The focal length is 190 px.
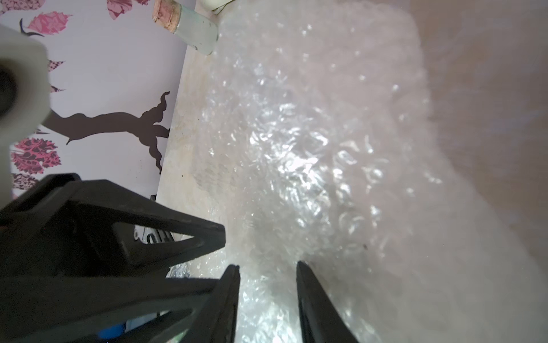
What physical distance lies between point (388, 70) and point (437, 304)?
0.539 feet

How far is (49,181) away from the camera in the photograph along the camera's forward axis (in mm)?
110

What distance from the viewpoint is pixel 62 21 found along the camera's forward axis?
443mm

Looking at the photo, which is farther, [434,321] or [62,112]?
[62,112]

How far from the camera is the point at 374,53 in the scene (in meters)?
0.17

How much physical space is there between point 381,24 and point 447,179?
13.5 centimetres

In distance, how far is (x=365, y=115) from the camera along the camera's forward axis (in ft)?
0.56

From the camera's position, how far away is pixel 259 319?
0.785ft

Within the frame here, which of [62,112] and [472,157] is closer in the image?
[472,157]

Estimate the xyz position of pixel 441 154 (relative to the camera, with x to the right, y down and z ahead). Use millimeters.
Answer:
(119, -8, 132)

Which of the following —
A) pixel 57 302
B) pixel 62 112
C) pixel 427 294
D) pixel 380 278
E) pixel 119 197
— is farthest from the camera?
pixel 62 112

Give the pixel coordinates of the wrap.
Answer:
[312, 148]

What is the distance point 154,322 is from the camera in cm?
9.5

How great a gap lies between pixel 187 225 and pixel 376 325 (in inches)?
6.35

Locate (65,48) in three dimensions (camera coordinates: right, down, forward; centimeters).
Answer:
(-48.3, -26.2, 45.5)

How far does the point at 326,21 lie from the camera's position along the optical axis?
0.709 ft

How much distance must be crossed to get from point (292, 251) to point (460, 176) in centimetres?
15.7

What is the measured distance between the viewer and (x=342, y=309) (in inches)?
6.70
